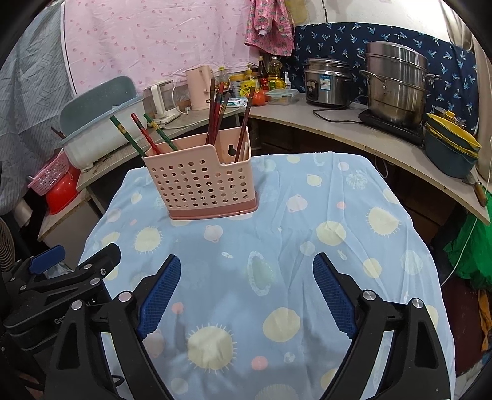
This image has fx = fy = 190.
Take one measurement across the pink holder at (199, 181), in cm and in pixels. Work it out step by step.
Actual size: about 16.0 cm
Edge pixels: (193, 135), (208, 218)
Size in pixels = sqrt((208 - 193)^2 + (218 - 135)^2) = 84 px
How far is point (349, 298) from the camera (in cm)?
6.5
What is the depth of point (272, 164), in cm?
45.0
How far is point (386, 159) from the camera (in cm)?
43.2
